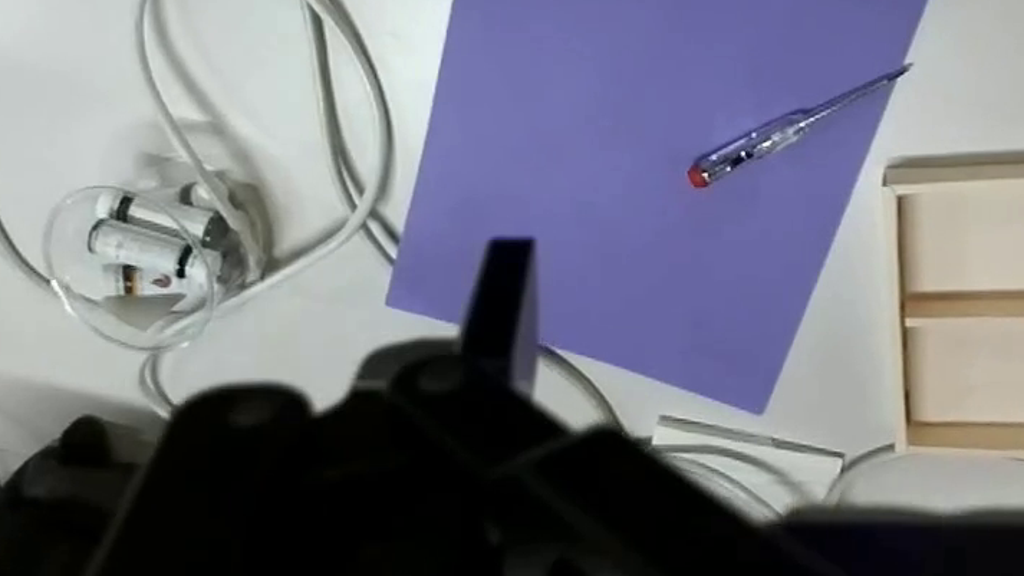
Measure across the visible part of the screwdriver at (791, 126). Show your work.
Actual size ≈ 14.1 cm
Edges: (689, 179), (909, 67)
Apparent size = √((909 − 689)² + (179 − 67)²) = 247 px
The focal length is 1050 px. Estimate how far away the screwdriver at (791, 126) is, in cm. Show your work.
Depth = focal length × actual size / apparent size = 1050 × 14.1 / 247 = 59.9 cm
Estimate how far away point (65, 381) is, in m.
0.81
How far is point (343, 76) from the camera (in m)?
0.66
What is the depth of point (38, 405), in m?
0.82
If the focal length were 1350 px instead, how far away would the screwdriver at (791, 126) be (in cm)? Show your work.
Depth = focal length × actual size / apparent size = 1350 × 14.1 / 247 = 77.1 cm
